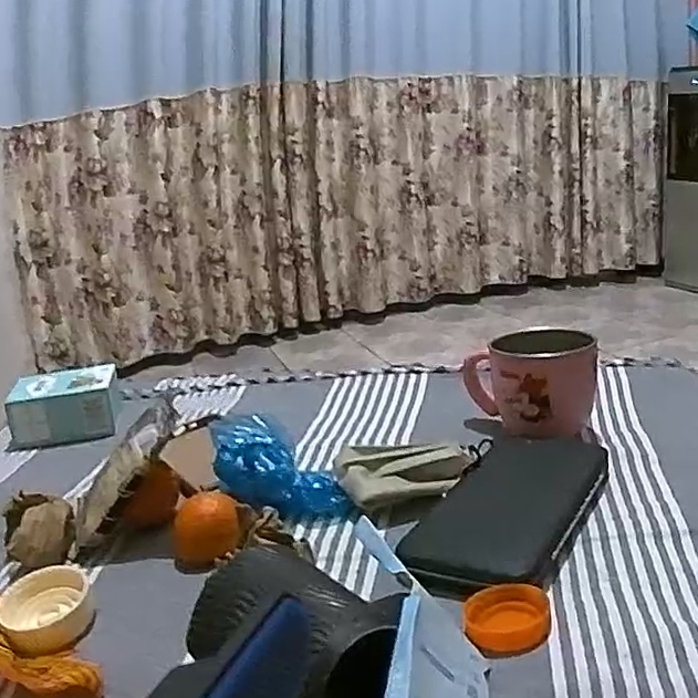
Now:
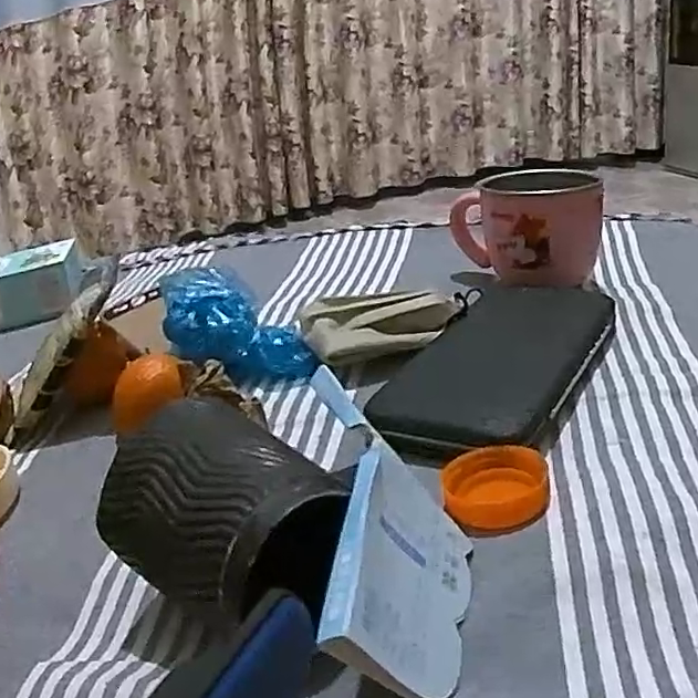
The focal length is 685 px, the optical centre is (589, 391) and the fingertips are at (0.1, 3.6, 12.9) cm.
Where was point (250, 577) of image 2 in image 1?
[325, 693]
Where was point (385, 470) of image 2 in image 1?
[423, 608]
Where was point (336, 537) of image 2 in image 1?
[389, 659]
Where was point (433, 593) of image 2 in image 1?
out of view
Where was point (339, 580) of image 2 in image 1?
[393, 692]
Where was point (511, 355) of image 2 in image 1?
[518, 503]
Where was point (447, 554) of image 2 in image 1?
[471, 672]
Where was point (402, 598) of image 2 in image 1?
out of view
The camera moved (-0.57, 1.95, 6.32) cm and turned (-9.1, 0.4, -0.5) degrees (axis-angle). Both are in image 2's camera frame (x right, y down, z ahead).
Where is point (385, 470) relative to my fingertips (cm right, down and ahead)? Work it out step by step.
In image 1: (423, 608)
Lens distortion: too large to triangulate
Estimated depth: about 19.4 cm
Right of the camera: about -6.0 cm
Down from the camera: about 2.3 cm
Offset = (right, down, depth) - fingertips = (-6.0, 2.3, 19.4) - (0.1, 3.6, 12.9) = (-6.1, -1.3, 6.5) cm
Between the fingers? no
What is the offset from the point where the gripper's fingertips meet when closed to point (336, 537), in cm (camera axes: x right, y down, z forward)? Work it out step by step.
In image 1: (389, 659)
Lens distortion: too large to triangulate
Estimated depth: about 18.7 cm
Right of the camera: about -7.4 cm
Down from the camera: about 4.2 cm
Offset = (right, down, depth) - fingertips = (-7.4, 4.2, 18.7) - (0.1, 3.6, 12.9) = (-7.5, 0.6, 5.8) cm
Between the fingers? no
